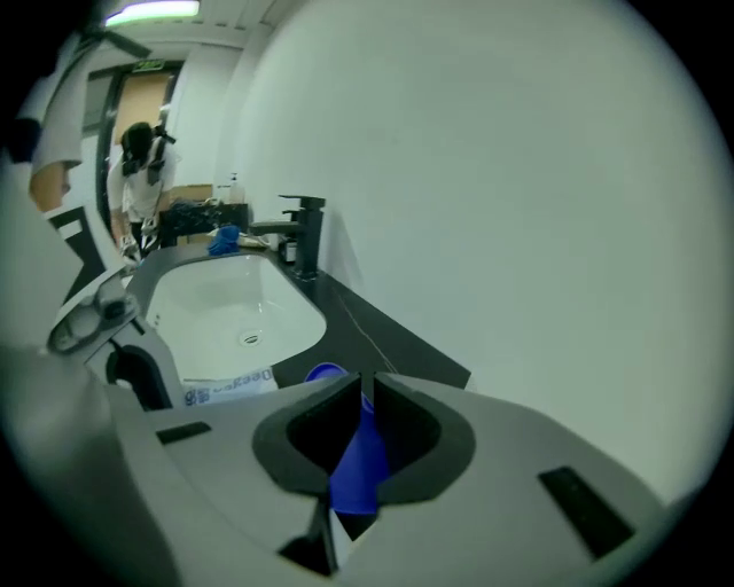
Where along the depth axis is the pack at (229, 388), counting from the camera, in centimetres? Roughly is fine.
11
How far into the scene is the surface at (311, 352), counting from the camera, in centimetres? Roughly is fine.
21
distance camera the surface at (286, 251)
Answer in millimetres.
412
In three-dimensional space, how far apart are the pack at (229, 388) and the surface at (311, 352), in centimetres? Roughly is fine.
11
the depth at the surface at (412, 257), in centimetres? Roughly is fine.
26
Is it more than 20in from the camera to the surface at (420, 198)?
No.
